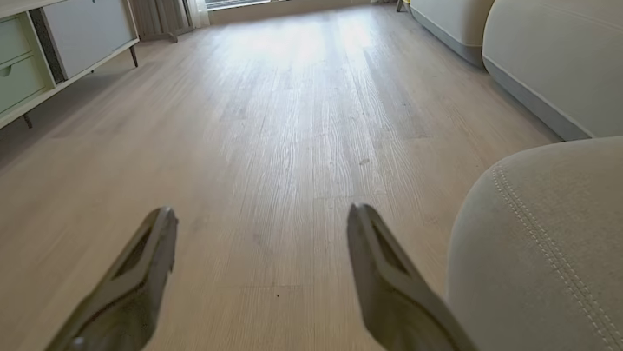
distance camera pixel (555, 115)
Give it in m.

1.135 m

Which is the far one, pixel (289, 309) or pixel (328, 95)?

pixel (328, 95)

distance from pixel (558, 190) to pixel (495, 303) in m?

0.122 m

